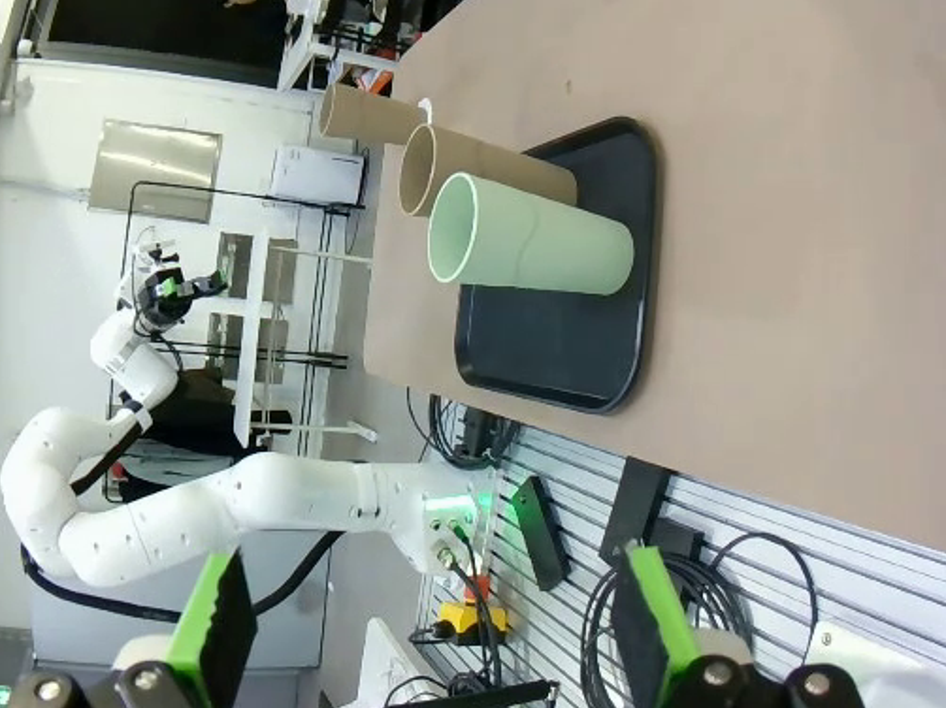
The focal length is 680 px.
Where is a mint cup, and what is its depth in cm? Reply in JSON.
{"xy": [502, 236], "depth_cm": 48.4}
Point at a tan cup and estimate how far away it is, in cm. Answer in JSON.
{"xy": [436, 151], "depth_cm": 55.7}
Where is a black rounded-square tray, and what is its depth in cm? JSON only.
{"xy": [566, 349], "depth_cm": 62.9}
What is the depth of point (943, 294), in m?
0.280
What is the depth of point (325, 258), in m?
4.449
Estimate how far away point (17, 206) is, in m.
3.870
